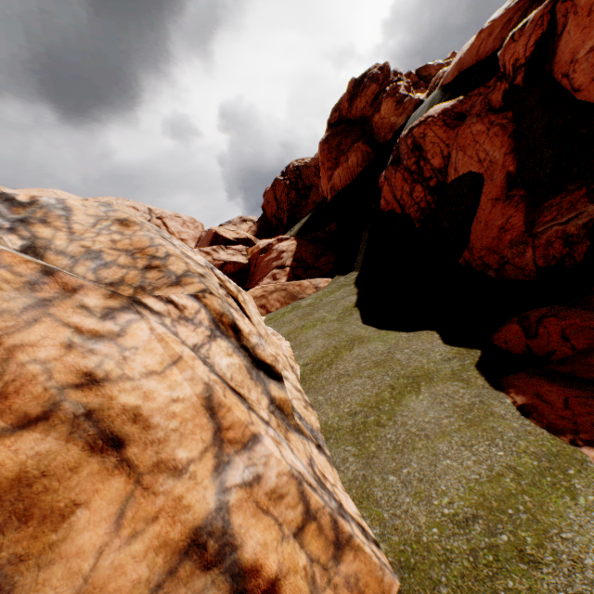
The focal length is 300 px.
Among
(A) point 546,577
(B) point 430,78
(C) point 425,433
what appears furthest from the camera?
(B) point 430,78

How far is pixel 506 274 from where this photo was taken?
33.2 feet

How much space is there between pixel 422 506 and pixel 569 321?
5319 mm

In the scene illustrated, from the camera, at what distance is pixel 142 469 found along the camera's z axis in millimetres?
3137

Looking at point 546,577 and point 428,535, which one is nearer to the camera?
point 546,577

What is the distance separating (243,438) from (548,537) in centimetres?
416

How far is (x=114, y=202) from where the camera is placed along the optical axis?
6156 centimetres

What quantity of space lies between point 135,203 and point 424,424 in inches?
3115

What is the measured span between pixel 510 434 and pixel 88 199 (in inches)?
3002

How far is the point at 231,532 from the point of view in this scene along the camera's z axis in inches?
130

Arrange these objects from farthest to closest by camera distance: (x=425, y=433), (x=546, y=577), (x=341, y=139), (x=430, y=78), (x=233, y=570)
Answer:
(x=430, y=78), (x=341, y=139), (x=425, y=433), (x=546, y=577), (x=233, y=570)

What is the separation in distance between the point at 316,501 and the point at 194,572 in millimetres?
1682

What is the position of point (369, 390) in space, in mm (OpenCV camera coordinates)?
(1902, 2435, 7754)

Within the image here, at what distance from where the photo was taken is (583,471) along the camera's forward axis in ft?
14.7

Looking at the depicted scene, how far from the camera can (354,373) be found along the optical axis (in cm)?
866

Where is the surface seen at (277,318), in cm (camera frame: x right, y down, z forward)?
(-103, 112, 1530)

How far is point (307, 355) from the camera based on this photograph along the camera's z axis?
1051cm

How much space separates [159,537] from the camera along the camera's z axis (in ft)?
9.58

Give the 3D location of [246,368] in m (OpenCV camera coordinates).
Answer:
(-0.94, 1.34, 5.55)

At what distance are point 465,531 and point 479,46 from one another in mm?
18627

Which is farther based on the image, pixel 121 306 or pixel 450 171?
pixel 450 171

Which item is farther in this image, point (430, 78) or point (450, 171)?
point (430, 78)

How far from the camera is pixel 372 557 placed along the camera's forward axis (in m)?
3.96
